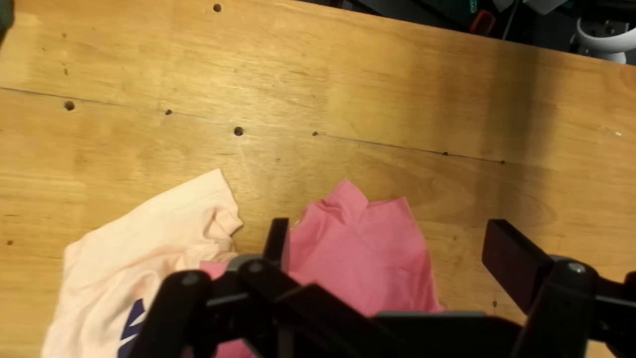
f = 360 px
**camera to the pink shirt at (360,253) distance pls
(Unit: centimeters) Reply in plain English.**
Looks like 33.2 cm.

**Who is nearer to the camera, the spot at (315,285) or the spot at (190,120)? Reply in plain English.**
The spot at (315,285) is in front.

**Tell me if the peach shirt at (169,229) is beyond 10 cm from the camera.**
Yes

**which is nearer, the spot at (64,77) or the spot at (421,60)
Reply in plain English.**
The spot at (64,77), by the look of it.

